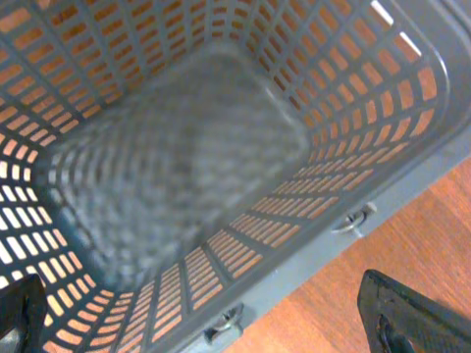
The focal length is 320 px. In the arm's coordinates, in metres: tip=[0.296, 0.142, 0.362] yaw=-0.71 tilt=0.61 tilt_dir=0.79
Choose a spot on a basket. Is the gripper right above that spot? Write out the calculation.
Basket: at (470, 88)
Spot straight below the gripper: (191, 240)
Gap right in the image ≈ 0.190 m
Gap up in the image ≈ 0.116 m
Image right, in the arm's axes = (cos(yaw), sin(yaw)) = (cos(-0.71), sin(-0.71)) = (0.758, -0.652)
Image up, in the arm's axes = (-sin(yaw), cos(yaw)) = (0.652, 0.758)
Move = gap right * image right + gap up * image up = 0.190 * (0.758, -0.652) + 0.116 * (0.652, 0.758) = (0.220, -0.036) m
New position = tip + move = (0.296, 0.142) + (0.220, -0.036) = (0.516, 0.106) m
Length of the move = sqrt(0.220^2 + (-0.036)^2) = 0.223 m
Lined up (within 0.02 m)? 0.223 >= 0.02, so no
